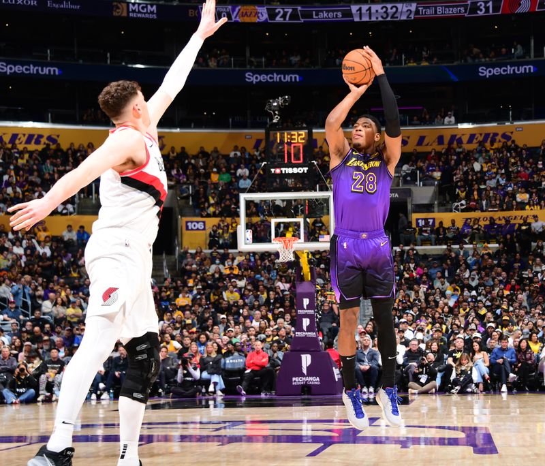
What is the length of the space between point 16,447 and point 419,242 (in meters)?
21.8

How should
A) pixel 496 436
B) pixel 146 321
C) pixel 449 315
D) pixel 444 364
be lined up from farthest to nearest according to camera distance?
pixel 449 315 > pixel 444 364 > pixel 496 436 > pixel 146 321

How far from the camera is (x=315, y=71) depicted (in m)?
33.1

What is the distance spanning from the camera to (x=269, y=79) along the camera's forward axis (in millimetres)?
32812

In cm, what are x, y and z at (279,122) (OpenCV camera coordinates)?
(31, -487, 3262)

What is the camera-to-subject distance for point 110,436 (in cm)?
755

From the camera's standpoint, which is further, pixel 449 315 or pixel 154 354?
pixel 449 315

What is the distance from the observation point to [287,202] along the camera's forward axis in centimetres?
1675

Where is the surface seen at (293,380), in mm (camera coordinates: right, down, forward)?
(422, 2995, 15047)

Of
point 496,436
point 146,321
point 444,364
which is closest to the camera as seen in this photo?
point 146,321

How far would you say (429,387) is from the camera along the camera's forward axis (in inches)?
611

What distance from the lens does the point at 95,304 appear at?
171 inches

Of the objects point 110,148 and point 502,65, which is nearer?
point 110,148

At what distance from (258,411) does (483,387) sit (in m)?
6.63

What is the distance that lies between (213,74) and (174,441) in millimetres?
27696

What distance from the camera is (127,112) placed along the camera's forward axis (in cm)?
467

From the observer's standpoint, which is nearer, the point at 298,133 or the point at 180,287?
the point at 298,133

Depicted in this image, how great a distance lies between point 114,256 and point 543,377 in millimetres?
13454

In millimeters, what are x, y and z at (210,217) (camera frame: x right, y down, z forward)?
(-2337, -581, 28094)

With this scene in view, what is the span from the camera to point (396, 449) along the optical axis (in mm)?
5676

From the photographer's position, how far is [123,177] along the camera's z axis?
4.57 meters

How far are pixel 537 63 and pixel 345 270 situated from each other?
1103 inches

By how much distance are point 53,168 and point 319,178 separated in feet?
35.3
